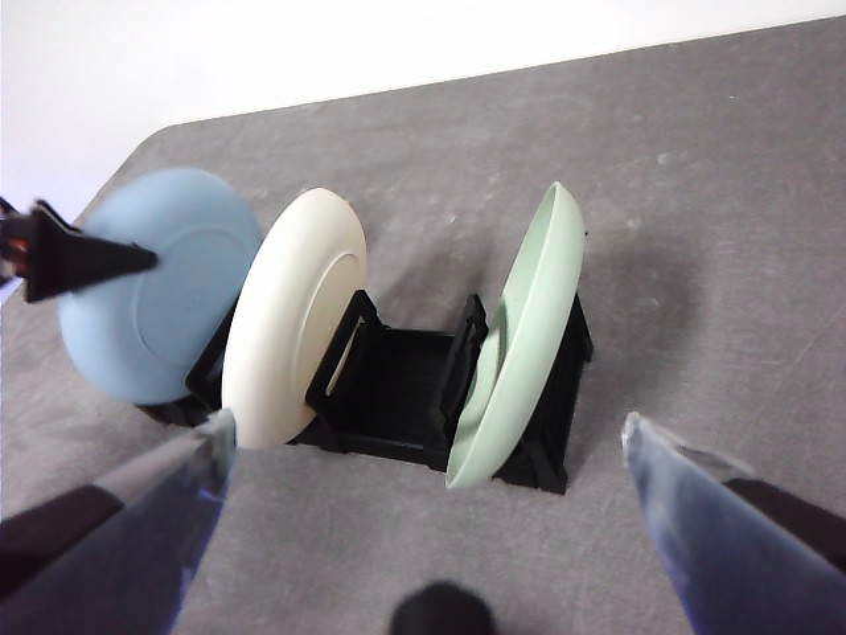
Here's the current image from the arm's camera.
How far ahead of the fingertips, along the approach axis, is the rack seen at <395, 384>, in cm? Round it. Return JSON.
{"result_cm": 33}
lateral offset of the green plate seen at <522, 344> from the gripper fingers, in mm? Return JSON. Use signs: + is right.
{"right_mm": 41}
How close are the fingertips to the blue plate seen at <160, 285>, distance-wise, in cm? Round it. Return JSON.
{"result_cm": 36}
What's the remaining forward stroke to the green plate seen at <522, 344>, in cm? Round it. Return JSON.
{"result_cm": 13}
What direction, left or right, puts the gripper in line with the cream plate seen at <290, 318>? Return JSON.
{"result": "left"}
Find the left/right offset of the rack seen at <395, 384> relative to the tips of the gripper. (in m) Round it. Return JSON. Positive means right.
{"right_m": -0.03}
